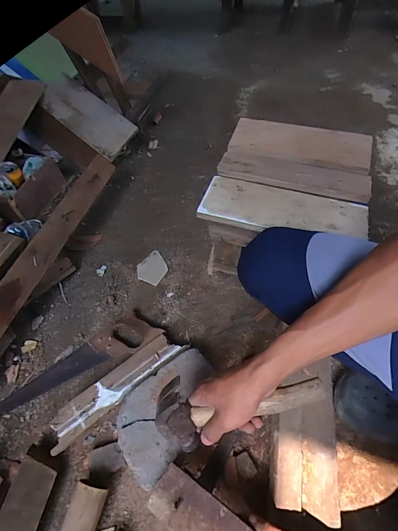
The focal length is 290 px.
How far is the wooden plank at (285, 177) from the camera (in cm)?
53.8
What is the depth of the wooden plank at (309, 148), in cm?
58.3
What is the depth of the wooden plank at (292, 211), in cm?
49.5
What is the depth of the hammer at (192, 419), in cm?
36.4
